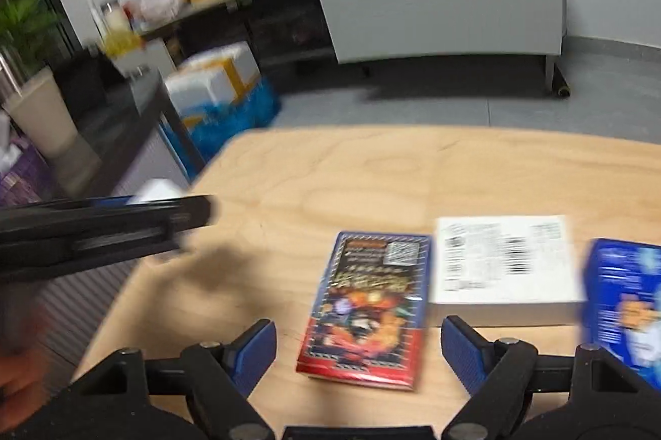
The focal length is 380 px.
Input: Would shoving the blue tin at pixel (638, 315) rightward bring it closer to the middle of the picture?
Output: No
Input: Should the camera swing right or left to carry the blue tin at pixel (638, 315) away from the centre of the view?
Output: Left
